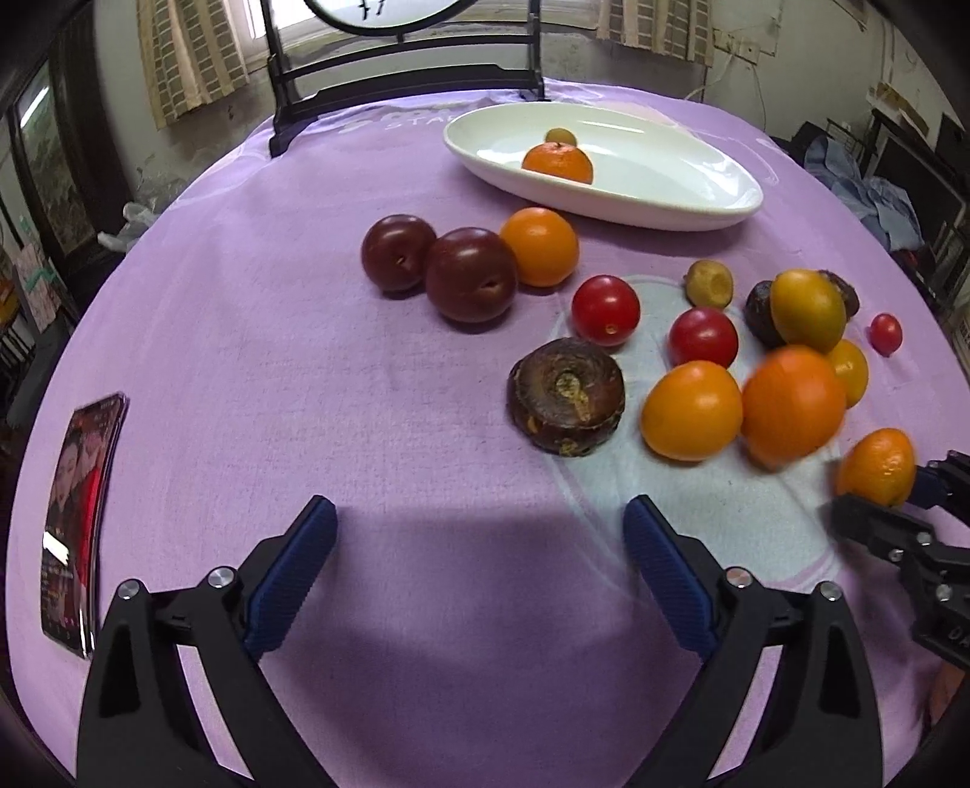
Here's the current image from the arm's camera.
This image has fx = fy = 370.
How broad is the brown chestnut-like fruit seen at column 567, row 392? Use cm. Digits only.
4.1

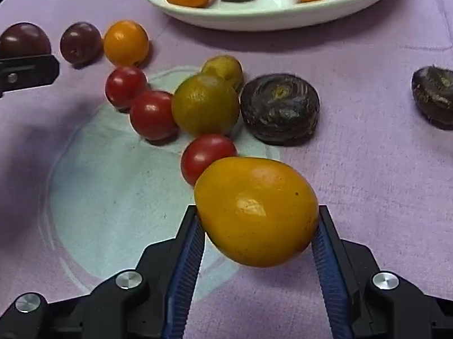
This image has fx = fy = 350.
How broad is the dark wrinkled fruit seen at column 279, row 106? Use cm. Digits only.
4.3

